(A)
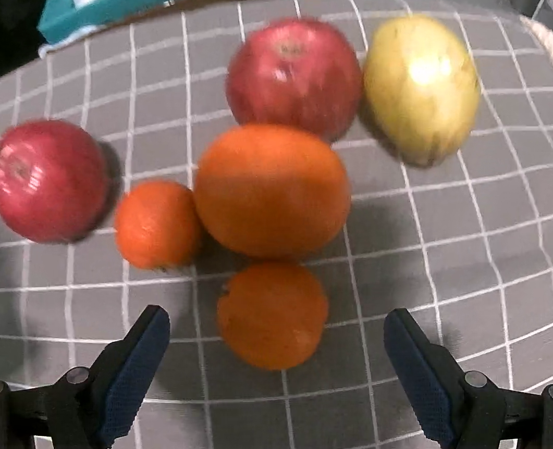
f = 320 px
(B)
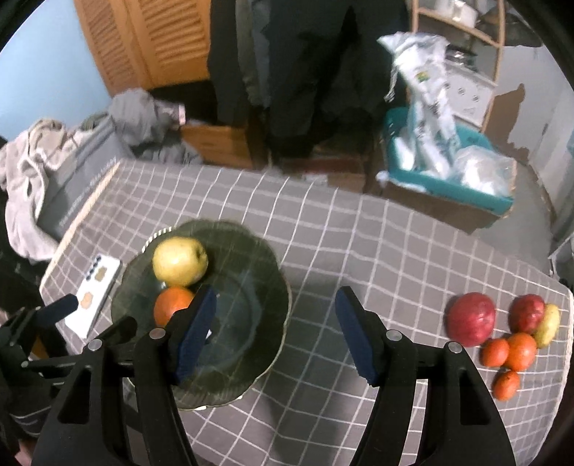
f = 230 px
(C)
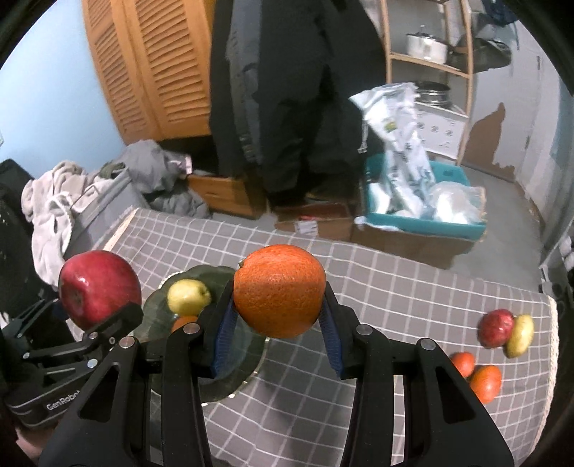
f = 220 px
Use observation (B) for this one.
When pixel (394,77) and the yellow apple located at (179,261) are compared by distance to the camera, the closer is the yellow apple located at (179,261).
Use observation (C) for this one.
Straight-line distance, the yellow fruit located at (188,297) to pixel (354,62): 63.5 cm.
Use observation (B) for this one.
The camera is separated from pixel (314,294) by 25.4 cm.
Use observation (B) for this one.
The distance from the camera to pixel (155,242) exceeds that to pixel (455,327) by 8.2 cm.
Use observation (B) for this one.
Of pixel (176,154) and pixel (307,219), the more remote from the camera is pixel (176,154).
